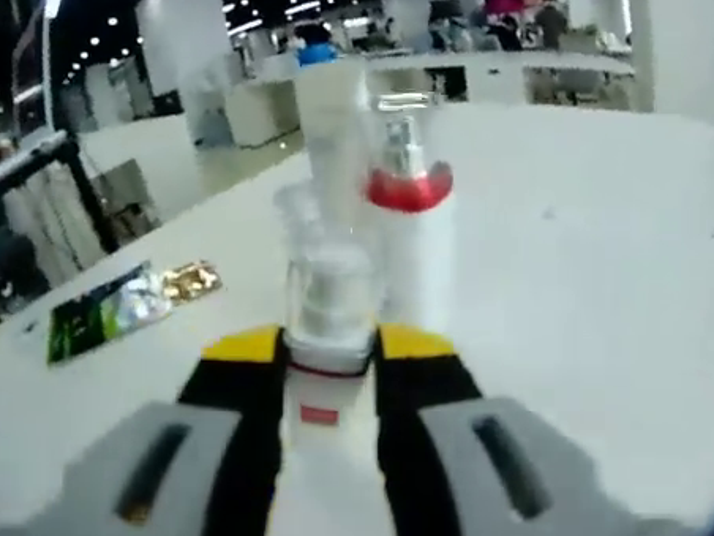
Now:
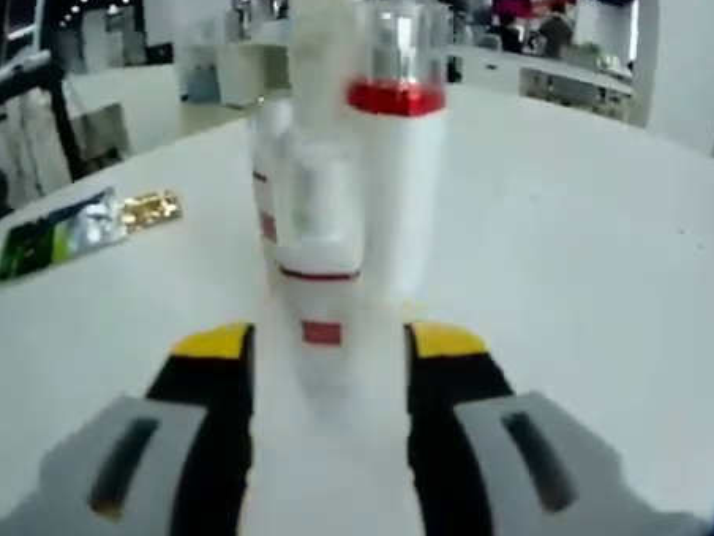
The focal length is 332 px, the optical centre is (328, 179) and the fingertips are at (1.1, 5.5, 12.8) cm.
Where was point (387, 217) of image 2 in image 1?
[411, 290]
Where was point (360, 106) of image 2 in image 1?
[376, 201]
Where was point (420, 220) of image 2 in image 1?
[440, 284]
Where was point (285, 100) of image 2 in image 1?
[308, 194]
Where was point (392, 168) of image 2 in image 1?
[409, 252]
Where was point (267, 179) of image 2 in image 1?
[296, 265]
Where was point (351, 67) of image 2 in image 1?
[364, 165]
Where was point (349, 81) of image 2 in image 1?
[364, 178]
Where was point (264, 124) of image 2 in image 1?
[290, 212]
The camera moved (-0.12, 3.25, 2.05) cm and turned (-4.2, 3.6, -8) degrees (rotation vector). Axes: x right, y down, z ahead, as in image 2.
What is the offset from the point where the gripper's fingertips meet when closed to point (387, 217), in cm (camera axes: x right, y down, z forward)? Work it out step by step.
In image 1: (411, 290)
Lens distortion: too large to triangulate
Estimated depth ≈ 14.4 cm
Right of the camera = (x - centre x) · depth / focal length = (387 - 328) · 14.4 / 332 = 2.6 cm
Down from the camera = (y - centre y) · depth / focal length = (217 - 179) · 14.4 / 332 = 1.6 cm
From the fingertips = (right, down, depth) - fingertips = (2.6, 1.6, 14.4) - (1.1, 5.5, 12.8) = (1.5, -3.9, 1.6) cm
Is that point where the fingertips would close? no
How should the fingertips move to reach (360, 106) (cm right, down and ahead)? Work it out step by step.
In image 1: (376, 201)
Lens distortion: small
Corrected for the turn = (376, 201) rotated by (4.2, -3.6, 8) degrees = (353, 182)
Shift in y = 182 - 106 = 76 px
Pixels from centre = 182 - 179 = 3 px
Depth = (focal length · move down - pixels from centre · move ahead) / shift = (332 · 3.25 - 3 · 2.05) / 76 = (1079 - 6.15) / 76 = 1072.85 / 76 = 14.1 cm
Right of the camera = (x - centre x) · depth / focal length = (360 - 328) · 14.1 / 332 = 1.4 cm
Down from the camera = (y - centre y) · depth / focal length = (106 - 179) · 14.1 / 332 = -3.1 cm
From the fingertips = (right, down, depth) - fingertips = (1.4, -3.1, 14.1) - (1.1, 5.5, 12.8) = (0.3, -8.6, 1.3) cm
Is that point where the fingertips would close? no
